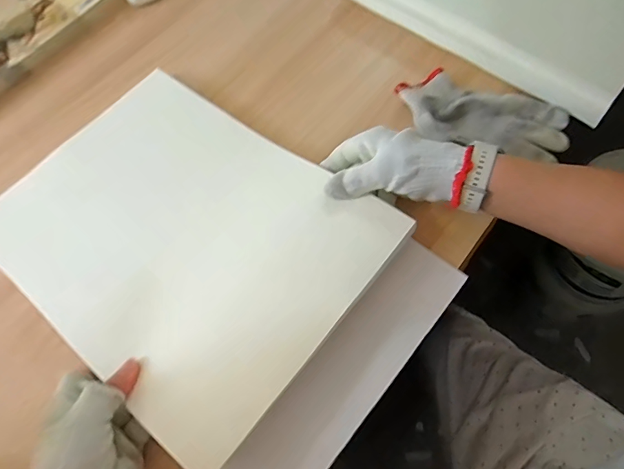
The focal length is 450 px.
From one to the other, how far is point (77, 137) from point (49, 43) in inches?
5.74

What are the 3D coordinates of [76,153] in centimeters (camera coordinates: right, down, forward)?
(-25.4, -9.0, 53.2)

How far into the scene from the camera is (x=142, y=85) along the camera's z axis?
21.99 inches

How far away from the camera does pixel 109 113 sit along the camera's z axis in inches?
21.68

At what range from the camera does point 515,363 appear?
0.626 metres

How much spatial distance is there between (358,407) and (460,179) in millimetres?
227

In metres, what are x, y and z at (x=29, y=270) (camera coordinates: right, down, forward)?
(-0.259, 0.033, 0.459)

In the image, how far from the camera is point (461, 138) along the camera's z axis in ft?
1.534

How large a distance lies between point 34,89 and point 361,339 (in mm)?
502

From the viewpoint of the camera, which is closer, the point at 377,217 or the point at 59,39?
the point at 377,217

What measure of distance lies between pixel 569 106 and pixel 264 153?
338mm

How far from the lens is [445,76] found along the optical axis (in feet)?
1.627

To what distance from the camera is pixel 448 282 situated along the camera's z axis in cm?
41.7

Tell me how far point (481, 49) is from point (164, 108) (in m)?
0.372

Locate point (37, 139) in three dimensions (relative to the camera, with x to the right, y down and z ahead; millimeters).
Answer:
(-329, -117, 594)

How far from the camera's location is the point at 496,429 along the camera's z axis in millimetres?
568

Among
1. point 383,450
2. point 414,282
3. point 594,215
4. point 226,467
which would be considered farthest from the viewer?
point 383,450

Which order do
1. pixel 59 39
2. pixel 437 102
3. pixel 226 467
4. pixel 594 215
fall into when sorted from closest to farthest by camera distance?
pixel 594 215, pixel 226 467, pixel 437 102, pixel 59 39

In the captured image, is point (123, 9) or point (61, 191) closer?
point (61, 191)

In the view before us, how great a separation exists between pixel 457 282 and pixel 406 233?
71 millimetres

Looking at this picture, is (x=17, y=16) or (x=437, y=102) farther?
(x=17, y=16)

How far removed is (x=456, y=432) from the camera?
0.635 meters

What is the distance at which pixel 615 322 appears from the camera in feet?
3.322
